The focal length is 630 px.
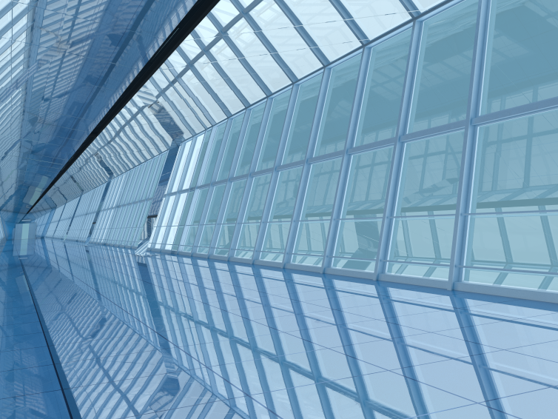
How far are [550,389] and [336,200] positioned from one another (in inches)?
346

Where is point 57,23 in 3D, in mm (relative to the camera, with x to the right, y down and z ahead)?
(-3209, -2591, 8853)

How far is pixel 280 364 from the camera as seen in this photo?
17.2ft

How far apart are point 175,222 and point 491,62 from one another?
32.5 meters

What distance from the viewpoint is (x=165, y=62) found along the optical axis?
1032 cm

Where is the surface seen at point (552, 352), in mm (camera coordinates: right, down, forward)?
(1995, 994, 5010)

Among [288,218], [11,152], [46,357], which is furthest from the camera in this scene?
[288,218]

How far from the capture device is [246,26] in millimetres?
8916

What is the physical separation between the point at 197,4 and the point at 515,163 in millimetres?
43135

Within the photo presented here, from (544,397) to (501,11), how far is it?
50.1 meters

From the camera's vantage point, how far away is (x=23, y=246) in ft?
164

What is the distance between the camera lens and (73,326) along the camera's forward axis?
797 centimetres

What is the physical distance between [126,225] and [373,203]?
13.9m

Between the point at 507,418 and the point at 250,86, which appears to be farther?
the point at 250,86

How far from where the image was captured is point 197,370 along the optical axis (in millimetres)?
5262

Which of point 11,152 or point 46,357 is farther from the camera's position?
point 11,152

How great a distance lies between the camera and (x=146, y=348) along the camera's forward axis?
6.29m

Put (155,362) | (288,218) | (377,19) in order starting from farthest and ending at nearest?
(288,218)
(377,19)
(155,362)

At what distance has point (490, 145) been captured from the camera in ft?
150

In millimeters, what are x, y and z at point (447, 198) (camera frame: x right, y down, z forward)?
(11060, -689, 42582)

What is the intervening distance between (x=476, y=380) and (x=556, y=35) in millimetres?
52396

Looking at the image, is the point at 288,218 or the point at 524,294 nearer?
the point at 524,294

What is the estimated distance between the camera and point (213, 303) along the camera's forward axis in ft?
30.3
